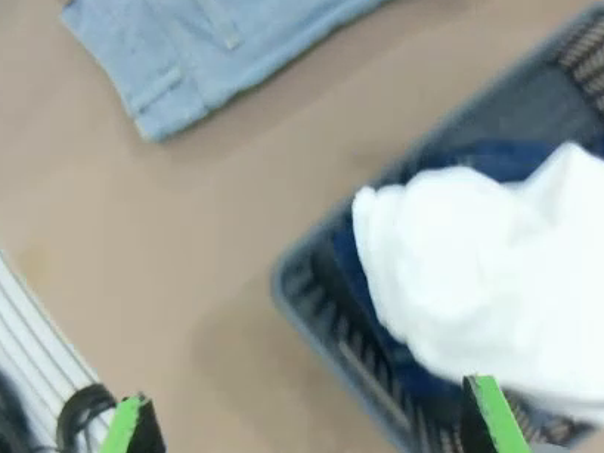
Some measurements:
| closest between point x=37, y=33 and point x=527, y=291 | point x=527, y=291 |
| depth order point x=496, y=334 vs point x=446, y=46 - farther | point x=446, y=46 |
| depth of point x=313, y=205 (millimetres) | 450 |
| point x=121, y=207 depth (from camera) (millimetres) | 469 |
